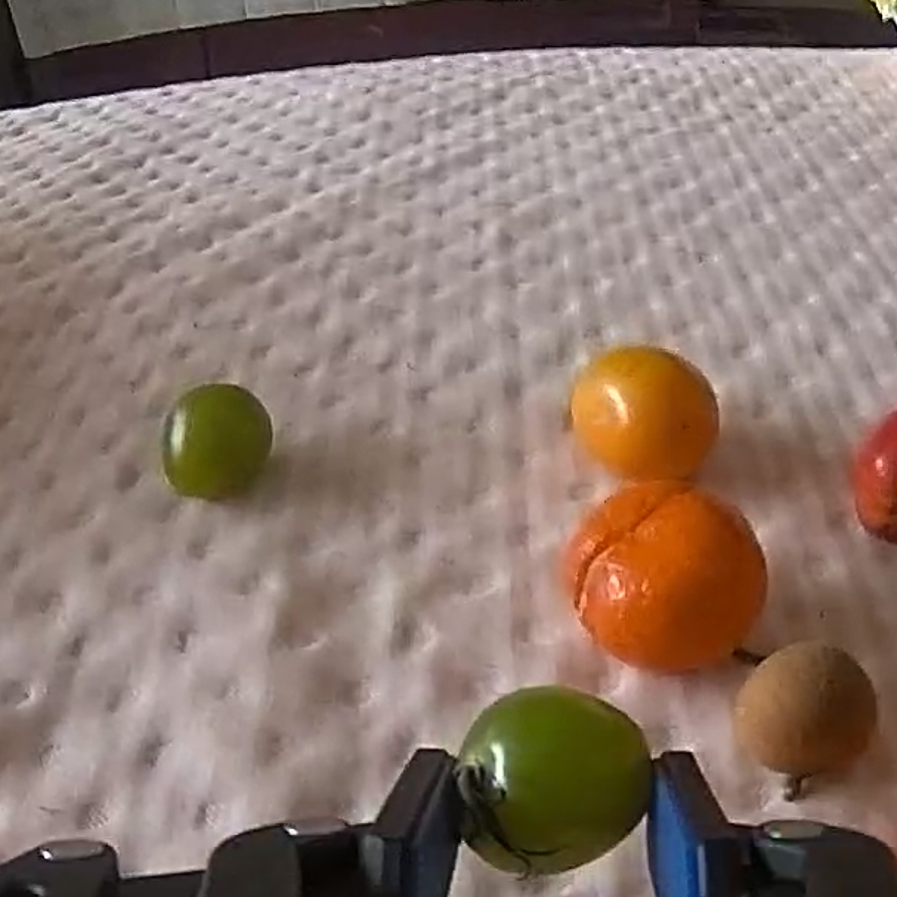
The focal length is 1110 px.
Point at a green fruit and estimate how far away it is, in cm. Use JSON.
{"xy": [553, 780], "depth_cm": 14.6}
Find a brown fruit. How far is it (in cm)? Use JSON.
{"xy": [804, 708], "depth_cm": 19.3}
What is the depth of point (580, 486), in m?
0.27
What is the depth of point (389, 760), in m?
0.21
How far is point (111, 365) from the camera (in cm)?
32.1
